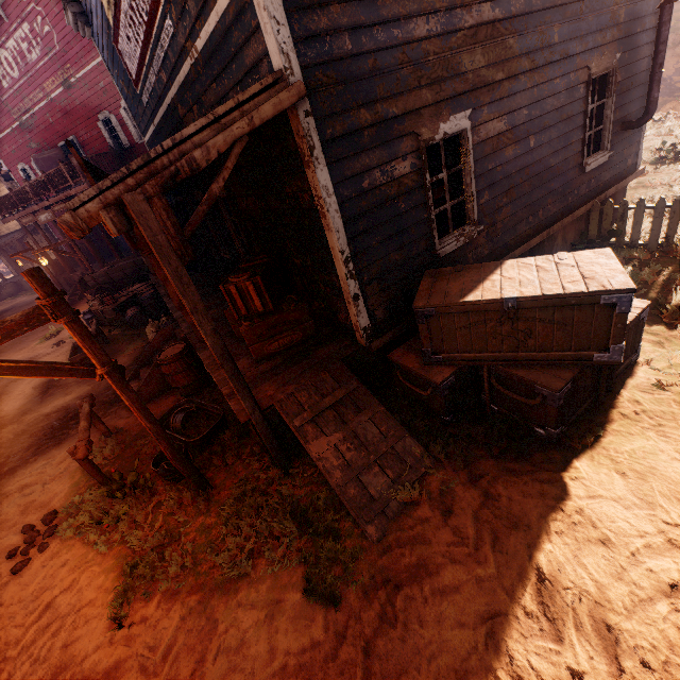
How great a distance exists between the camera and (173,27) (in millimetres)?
4785

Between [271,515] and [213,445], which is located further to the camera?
[213,445]

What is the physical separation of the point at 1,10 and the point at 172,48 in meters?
19.2

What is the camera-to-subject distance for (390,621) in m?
2.87

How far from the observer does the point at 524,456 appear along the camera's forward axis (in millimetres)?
3895

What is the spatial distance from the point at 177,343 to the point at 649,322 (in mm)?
8324

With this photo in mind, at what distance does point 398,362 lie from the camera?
4.66 metres

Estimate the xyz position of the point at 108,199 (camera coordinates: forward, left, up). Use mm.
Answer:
(2820, 1917, 1168)

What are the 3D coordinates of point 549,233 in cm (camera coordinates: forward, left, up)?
(639, -395, 201)

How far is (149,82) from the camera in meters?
7.14

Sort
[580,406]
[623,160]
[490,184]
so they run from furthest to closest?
[623,160], [490,184], [580,406]

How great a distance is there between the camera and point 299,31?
3209 millimetres

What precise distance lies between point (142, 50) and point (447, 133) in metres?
6.12

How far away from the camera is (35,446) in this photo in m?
7.12

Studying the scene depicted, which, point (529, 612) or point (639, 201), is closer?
point (529, 612)

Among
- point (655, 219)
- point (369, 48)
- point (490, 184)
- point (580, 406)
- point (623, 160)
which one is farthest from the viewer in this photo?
point (623, 160)

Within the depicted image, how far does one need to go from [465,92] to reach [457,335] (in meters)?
3.25

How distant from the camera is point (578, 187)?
6656mm

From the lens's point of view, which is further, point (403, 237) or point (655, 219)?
point (655, 219)

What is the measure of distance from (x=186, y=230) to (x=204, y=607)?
3.79m

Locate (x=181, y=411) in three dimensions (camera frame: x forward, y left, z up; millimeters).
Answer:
(5953, 2781, -1256)

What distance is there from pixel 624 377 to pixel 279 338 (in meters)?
4.75

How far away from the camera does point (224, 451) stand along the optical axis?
537 cm
